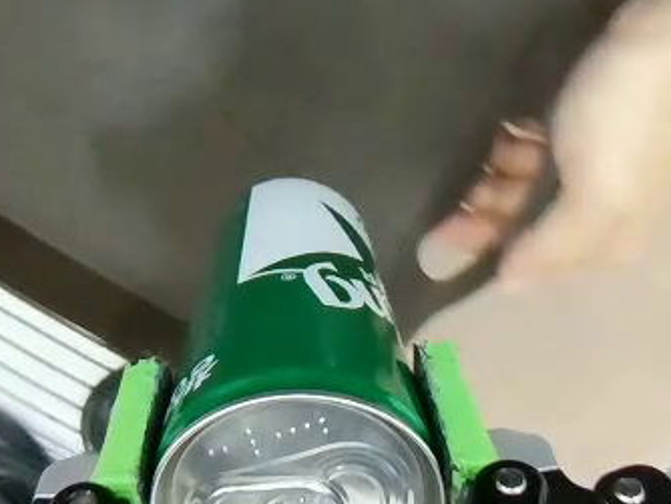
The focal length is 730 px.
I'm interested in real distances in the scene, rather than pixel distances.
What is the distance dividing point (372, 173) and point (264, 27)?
0.271 feet

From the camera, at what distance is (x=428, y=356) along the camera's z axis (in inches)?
5.80

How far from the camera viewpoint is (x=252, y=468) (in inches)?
4.81

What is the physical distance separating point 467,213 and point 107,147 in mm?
161

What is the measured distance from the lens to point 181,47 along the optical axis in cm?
29.7

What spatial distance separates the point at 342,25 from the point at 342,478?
22.6 centimetres

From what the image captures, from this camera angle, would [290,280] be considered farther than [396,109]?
No

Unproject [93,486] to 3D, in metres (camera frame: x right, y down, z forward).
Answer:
(-0.039, 0.038, 0.110)

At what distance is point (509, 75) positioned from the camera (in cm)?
32.2

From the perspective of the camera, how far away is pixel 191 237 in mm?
332

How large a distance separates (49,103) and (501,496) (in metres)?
0.263

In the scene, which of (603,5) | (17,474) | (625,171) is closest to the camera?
(625,171)

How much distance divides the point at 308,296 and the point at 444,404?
0.037 metres

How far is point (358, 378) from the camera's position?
12.5 centimetres

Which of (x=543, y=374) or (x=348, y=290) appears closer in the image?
(x=348, y=290)

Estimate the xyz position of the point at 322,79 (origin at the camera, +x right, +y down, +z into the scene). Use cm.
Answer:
(-0.6, -7.5, 31.2)

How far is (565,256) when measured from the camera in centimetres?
27.1

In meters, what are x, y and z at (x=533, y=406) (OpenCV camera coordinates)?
(0.165, 0.131, 0.588)

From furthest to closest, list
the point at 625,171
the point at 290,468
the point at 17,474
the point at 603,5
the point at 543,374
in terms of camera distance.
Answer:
the point at 17,474 → the point at 543,374 → the point at 603,5 → the point at 625,171 → the point at 290,468

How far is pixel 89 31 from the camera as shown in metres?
0.288

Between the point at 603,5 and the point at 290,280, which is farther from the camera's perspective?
the point at 603,5

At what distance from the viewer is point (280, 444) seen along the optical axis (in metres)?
0.121

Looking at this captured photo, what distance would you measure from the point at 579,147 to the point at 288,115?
12.9cm
